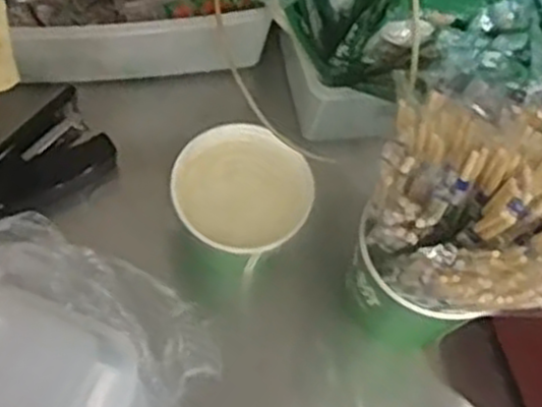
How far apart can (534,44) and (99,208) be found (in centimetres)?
34.8

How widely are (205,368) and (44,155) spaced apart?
22.9cm

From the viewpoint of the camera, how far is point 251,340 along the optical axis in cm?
69.2

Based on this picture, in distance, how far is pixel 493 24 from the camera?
1.650 feet

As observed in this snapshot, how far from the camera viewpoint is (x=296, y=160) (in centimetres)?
62.1

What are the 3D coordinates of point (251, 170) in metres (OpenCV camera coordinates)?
(-0.017, -0.025, 0.619)

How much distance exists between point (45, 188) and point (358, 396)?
368mm

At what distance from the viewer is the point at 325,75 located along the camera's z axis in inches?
26.09

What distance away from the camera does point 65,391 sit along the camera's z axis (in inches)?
16.63

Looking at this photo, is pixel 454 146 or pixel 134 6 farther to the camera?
pixel 134 6

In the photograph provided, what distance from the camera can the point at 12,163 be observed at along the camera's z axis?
640 mm

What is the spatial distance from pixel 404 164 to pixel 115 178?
0.29m

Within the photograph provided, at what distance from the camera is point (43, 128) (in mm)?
652

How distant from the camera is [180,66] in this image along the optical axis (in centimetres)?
71.5

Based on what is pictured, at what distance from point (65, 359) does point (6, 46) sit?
24.6 cm

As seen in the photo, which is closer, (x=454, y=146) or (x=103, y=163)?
(x=454, y=146)

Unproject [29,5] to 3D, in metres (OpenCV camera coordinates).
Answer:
(-0.213, -0.175, 0.689)

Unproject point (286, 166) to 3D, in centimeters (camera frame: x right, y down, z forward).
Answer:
(0.9, -2.7, 62.0)

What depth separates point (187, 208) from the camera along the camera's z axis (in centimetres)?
61.0

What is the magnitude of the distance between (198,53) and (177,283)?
199mm

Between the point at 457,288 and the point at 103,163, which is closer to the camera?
the point at 457,288
